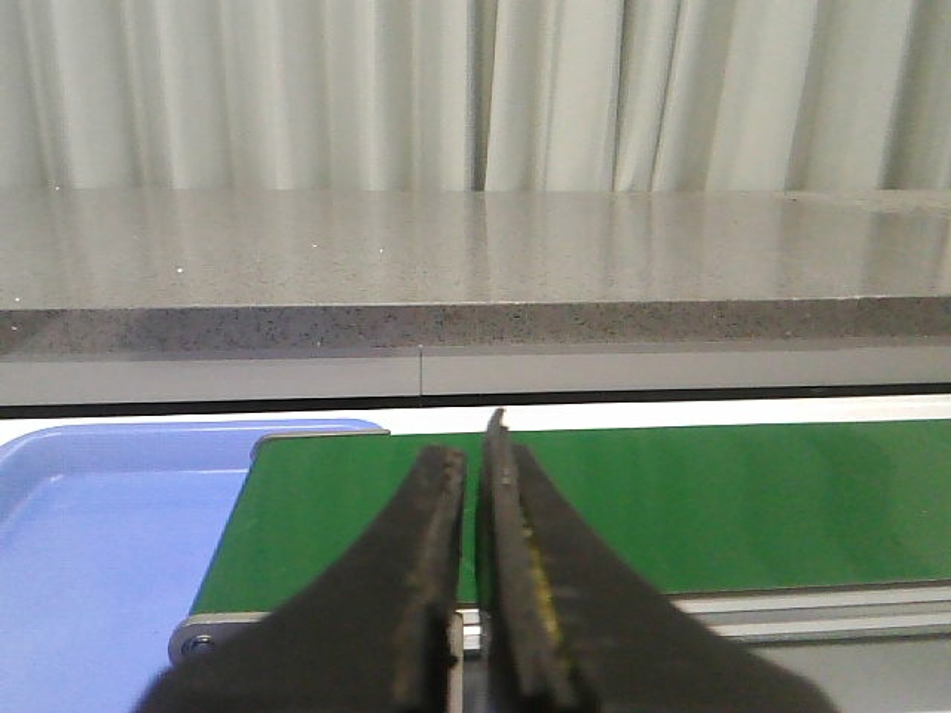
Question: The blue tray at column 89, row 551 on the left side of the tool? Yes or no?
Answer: yes

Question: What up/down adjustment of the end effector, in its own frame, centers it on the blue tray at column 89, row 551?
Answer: Target offset 8.1 inches down.

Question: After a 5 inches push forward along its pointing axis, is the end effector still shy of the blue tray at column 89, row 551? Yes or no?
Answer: yes

